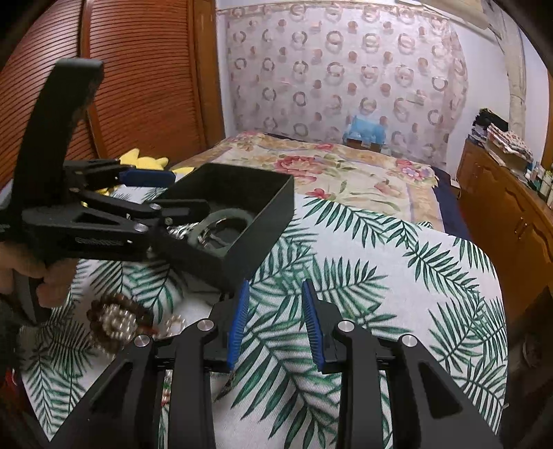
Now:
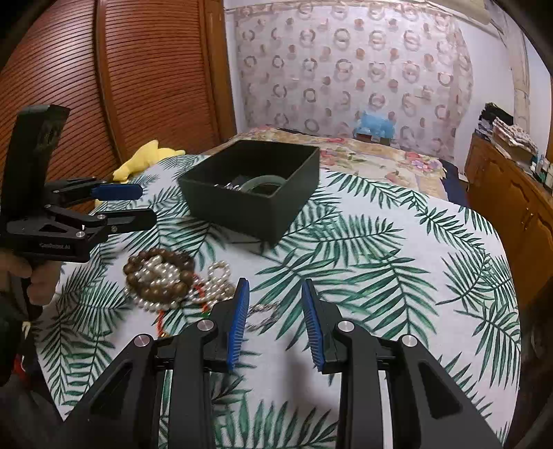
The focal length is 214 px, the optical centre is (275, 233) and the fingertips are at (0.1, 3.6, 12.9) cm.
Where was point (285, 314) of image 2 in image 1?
[242, 382]
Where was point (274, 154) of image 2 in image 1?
[242, 183]
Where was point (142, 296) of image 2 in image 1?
[104, 347]
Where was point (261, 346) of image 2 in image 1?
[216, 413]
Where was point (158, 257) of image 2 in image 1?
[116, 306]
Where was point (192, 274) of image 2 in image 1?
[149, 329]
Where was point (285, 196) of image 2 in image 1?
[250, 239]
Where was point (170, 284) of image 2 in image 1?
[127, 340]
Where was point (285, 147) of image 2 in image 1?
[255, 175]
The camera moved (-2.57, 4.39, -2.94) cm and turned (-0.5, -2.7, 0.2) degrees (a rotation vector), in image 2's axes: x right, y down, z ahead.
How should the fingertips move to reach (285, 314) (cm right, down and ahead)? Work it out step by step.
In image 1: (242, 382)
Lens distortion: too large to triangulate
Estimated depth ≈ 15.6 cm
Right of the camera ≈ 0.8 cm
Down from the camera ≈ 6.3 cm
Offset = (right, down, depth) − fingertips = (0.8, 6.3, 15.6) − (0.1, 3.6, 12.9) = (0.7, 2.7, 2.7) cm
Would the fingertips close on that exact spot? no
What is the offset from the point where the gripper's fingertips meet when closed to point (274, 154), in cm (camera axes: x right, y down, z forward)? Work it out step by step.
In image 1: (242, 183)
Lens distortion: too large to triangulate
Estimated depth ≈ 28.1 cm
Right of the camera ≈ -0.2 cm
Down from the camera ≈ -10.8 cm
Offset = (right, down, depth) − fingertips = (-0.2, -10.8, 28.1) − (0.1, 3.6, 12.9) = (-0.3, -14.4, 15.2) cm
Would the fingertips close on that exact spot? no
